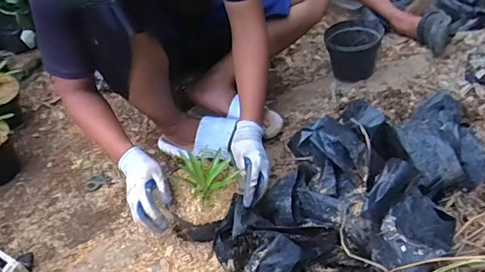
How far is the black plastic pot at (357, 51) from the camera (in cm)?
132.7
